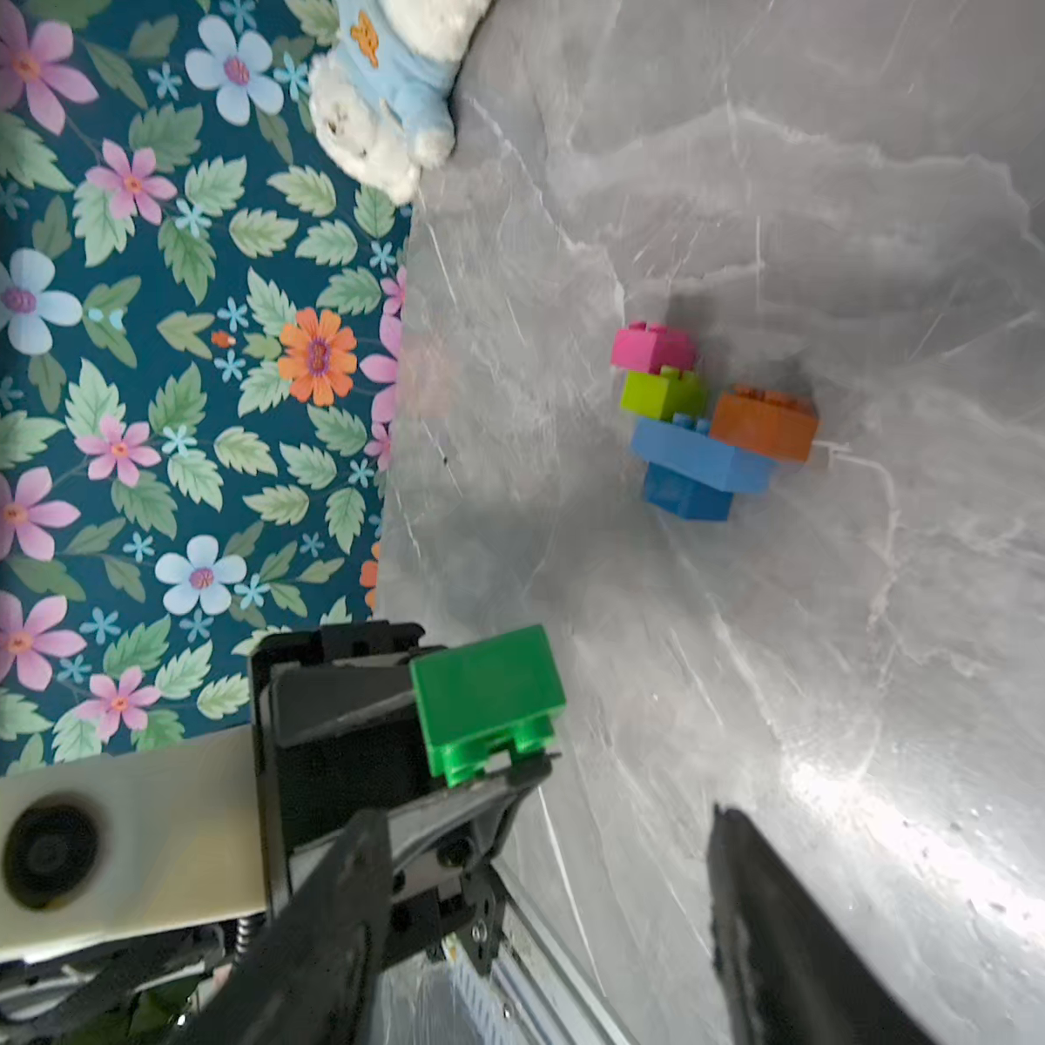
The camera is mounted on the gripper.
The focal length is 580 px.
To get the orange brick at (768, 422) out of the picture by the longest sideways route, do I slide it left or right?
Left
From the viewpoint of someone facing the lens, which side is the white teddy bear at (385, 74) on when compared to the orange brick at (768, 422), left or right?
Right
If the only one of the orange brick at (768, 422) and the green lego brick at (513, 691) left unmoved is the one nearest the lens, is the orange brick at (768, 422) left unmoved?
No
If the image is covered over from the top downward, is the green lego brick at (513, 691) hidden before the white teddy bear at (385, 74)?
No
